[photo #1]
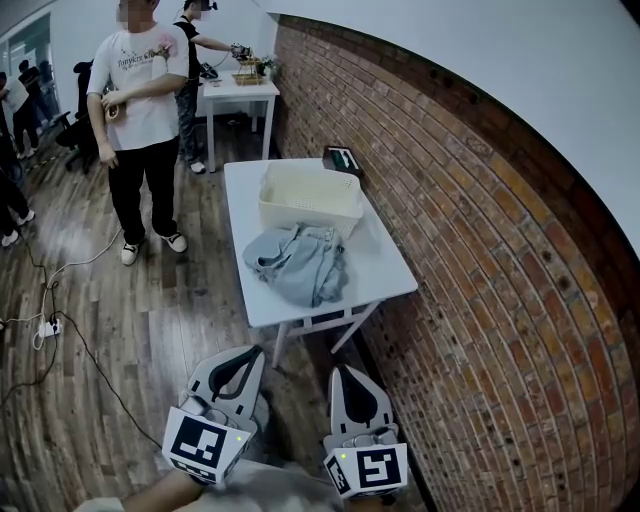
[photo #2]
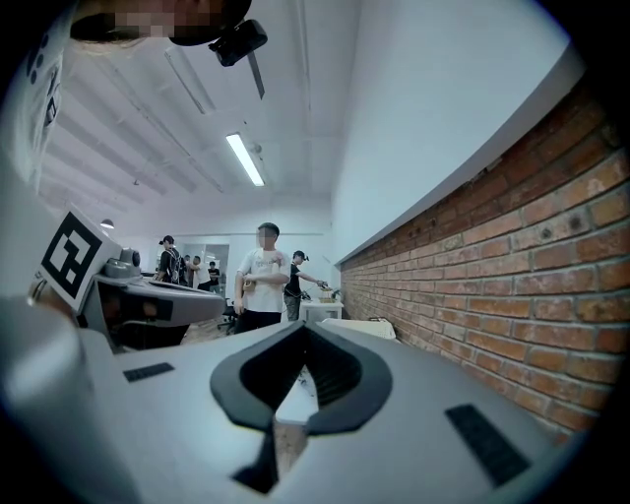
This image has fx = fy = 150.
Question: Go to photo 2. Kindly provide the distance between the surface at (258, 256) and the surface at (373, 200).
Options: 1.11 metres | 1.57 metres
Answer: 1.11 metres

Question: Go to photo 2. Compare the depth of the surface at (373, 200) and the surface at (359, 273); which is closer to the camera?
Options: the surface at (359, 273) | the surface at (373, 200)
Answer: the surface at (373, 200)

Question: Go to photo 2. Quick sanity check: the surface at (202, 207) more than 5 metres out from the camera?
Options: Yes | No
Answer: No

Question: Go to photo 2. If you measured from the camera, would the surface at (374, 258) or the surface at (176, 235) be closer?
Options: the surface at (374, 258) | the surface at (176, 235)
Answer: the surface at (374, 258)

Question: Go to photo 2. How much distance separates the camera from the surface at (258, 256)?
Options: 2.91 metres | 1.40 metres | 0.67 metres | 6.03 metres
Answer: 1.40 metres

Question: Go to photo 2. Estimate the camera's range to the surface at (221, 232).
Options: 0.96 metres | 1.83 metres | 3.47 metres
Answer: 3.47 metres

